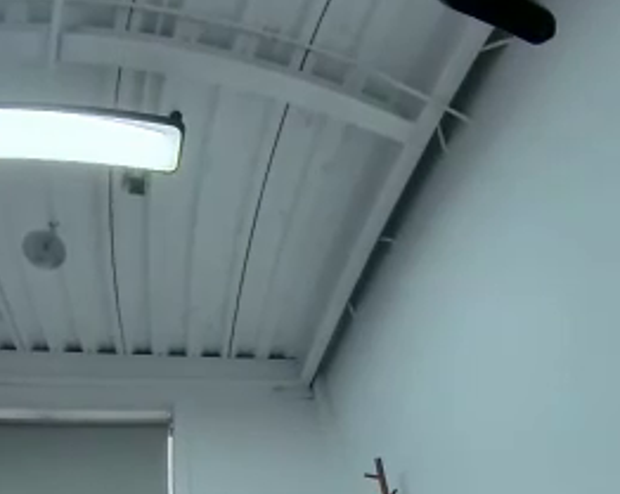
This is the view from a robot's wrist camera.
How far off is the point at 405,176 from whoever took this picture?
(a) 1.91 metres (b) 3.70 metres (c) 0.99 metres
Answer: (a) 1.91 metres
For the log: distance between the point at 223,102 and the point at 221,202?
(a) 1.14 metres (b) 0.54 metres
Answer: (b) 0.54 metres
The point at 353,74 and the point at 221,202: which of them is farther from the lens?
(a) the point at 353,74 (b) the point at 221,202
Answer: (b) the point at 221,202
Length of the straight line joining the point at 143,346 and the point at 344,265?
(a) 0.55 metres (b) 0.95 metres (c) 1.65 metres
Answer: (c) 1.65 metres
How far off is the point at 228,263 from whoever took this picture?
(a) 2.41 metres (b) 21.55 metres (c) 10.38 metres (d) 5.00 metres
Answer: (a) 2.41 metres
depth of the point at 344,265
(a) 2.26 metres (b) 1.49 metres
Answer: (a) 2.26 metres
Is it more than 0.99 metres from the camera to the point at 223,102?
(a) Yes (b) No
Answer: (a) Yes
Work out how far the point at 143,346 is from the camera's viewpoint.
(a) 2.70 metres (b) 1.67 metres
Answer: (a) 2.70 metres
